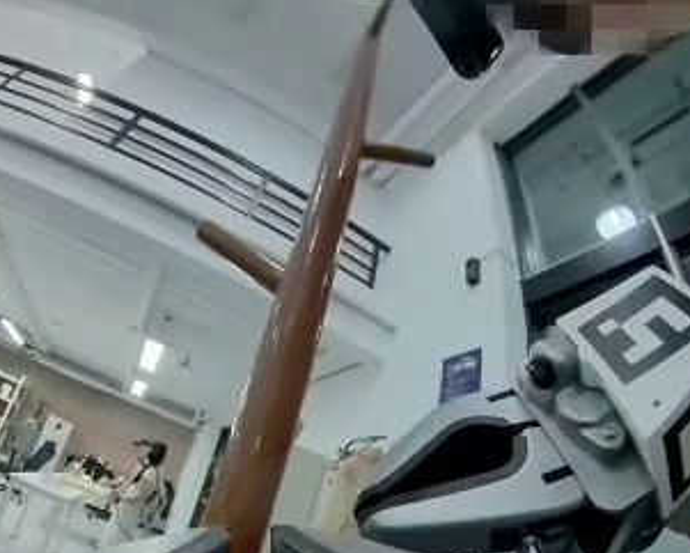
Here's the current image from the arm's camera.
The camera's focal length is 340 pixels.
range to the point at <363, 191>	4.30m
viewer distance to the point at <127, 418>	4.79m
the point at <370, 154> vs the point at <450, 191> farther	the point at <450, 191>
the point at <51, 439> distance to camera	3.81m
